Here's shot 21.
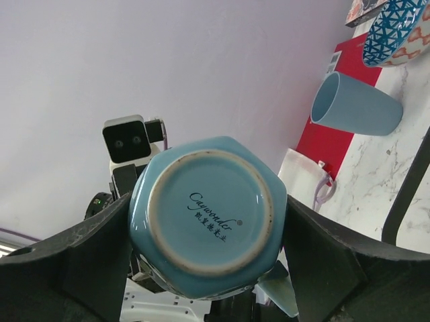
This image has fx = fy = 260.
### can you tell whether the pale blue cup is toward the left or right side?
right

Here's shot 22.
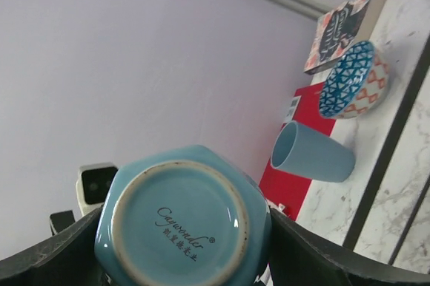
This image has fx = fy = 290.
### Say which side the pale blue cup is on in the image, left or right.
right

